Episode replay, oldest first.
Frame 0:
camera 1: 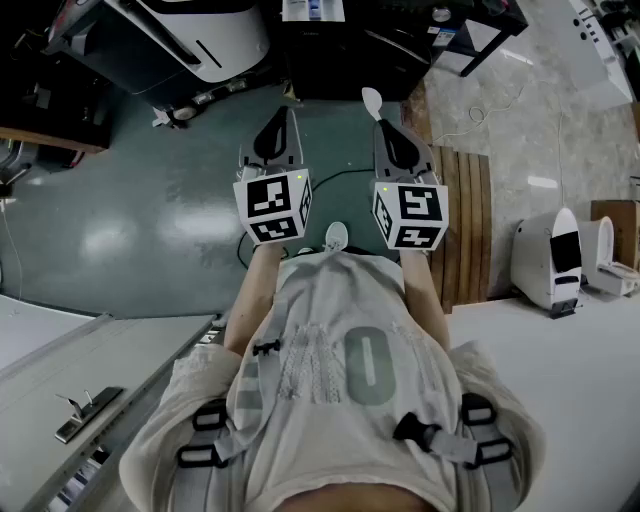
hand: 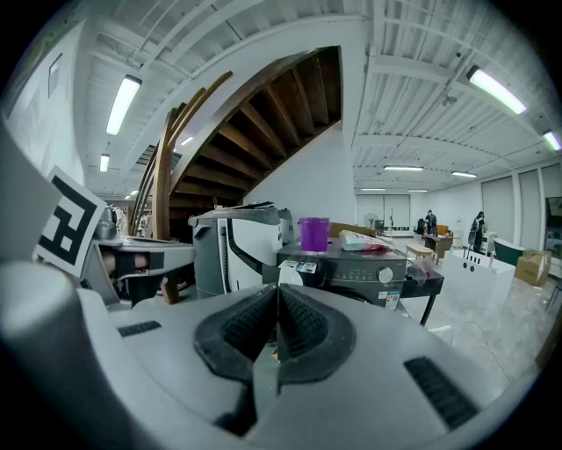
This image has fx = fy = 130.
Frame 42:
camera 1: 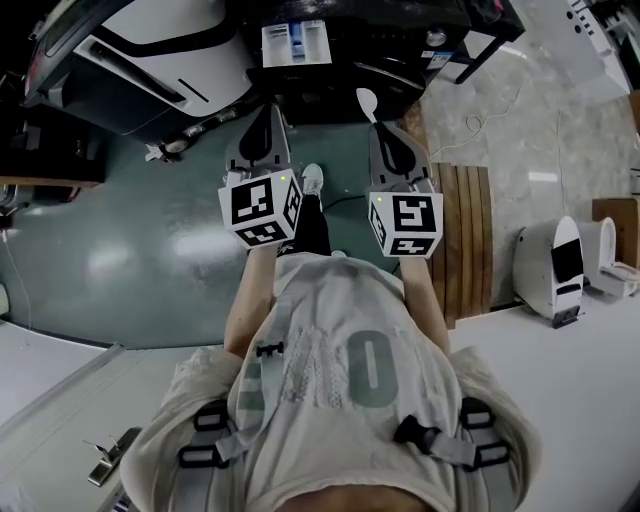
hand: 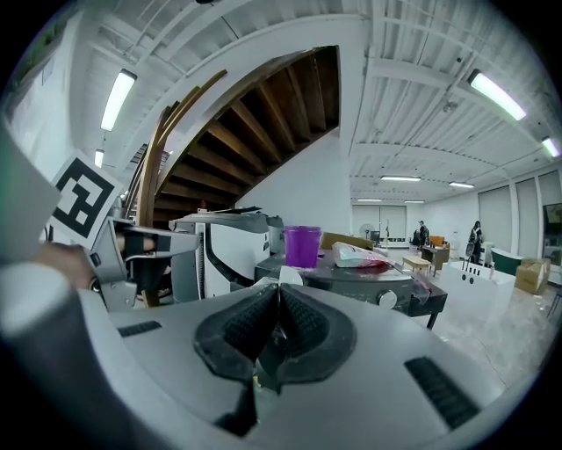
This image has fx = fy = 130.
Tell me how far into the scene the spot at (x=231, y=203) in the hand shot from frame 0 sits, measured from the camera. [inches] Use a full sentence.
The distance from the camera to the spot at (x=231, y=203) in the hand shot from frame 0 is 93.1 inches.
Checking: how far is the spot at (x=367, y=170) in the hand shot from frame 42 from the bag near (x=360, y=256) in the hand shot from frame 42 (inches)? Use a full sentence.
The segment joining the spot at (x=367, y=170) in the hand shot from frame 42 and the bag near (x=360, y=256) in the hand shot from frame 42 has a length of 143.3 inches.
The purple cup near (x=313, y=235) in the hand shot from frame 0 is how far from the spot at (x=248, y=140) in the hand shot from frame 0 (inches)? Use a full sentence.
The direct distance between the spot at (x=248, y=140) in the hand shot from frame 0 and the purple cup near (x=313, y=235) in the hand shot from frame 0 works out to 54.0 inches.
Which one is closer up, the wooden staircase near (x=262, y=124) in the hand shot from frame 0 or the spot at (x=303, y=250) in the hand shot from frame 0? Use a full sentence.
Out of the wooden staircase near (x=262, y=124) in the hand shot from frame 0 and the spot at (x=303, y=250) in the hand shot from frame 0, closest to the camera is the spot at (x=303, y=250) in the hand shot from frame 0.
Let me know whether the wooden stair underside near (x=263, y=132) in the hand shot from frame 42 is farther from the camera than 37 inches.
Yes.
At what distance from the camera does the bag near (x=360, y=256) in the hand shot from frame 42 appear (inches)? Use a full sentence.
The camera's distance to the bag near (x=360, y=256) in the hand shot from frame 42 comes out to 19.4 inches.
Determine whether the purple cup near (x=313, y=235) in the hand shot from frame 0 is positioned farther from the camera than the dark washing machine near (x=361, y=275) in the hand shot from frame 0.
Yes.
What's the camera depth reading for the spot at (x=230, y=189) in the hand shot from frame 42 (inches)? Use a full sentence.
The camera is separated from the spot at (x=230, y=189) in the hand shot from frame 42 by 75.0 inches.
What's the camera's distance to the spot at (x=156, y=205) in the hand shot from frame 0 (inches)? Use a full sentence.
The scene depth at the spot at (x=156, y=205) in the hand shot from frame 0 is 43.0 inches.
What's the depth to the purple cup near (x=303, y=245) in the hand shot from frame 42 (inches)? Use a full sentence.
Looking through the camera, the purple cup near (x=303, y=245) in the hand shot from frame 42 is about 20.4 inches away.
